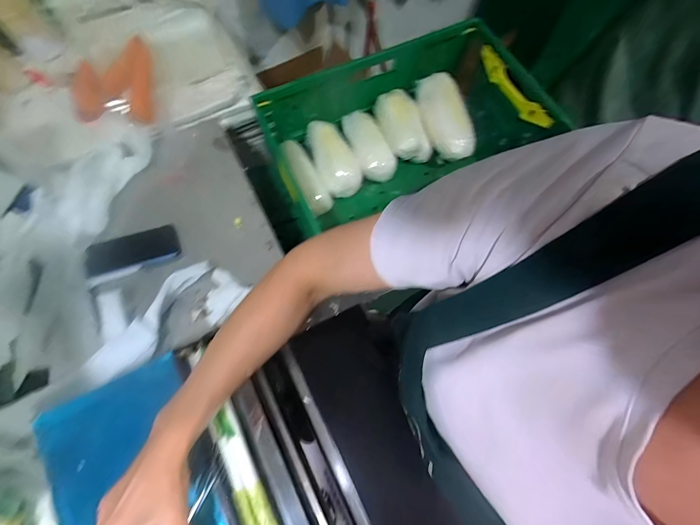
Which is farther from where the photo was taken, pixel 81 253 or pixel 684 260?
pixel 81 253

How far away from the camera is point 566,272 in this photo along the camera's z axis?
0.178 metres

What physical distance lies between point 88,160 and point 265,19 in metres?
0.680

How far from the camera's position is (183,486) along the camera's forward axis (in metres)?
0.327

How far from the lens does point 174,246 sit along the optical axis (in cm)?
63.4

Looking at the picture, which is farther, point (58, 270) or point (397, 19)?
point (397, 19)

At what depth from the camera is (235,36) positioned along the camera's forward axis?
0.994 metres

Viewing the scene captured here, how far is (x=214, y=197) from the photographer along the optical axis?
2.302 feet

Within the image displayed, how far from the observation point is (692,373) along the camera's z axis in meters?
0.143

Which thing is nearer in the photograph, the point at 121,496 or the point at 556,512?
the point at 556,512

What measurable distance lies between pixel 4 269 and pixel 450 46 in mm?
998

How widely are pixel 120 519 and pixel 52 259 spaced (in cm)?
48.3

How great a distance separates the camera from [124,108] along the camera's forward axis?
27.79 inches

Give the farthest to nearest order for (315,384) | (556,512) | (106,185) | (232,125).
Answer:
(232,125)
(106,185)
(315,384)
(556,512)

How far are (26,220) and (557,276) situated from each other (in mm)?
790

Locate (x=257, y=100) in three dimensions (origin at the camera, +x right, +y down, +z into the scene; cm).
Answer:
(-19.5, -34.1, 68.5)

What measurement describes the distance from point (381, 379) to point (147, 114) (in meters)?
0.719

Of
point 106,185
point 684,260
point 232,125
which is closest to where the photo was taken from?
point 684,260

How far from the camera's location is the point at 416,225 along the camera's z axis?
9.43 inches

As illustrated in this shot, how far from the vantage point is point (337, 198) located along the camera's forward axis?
81.4 cm

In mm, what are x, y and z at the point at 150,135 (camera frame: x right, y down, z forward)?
(-424, -270, 691)

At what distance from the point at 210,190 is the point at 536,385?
68.5 centimetres

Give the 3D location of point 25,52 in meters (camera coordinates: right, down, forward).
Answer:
(-0.731, -0.472, 0.733)
